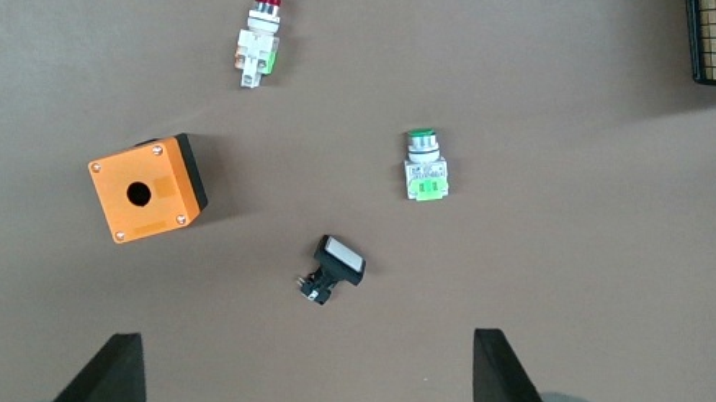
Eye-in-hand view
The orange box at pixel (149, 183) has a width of 8.6 cm.
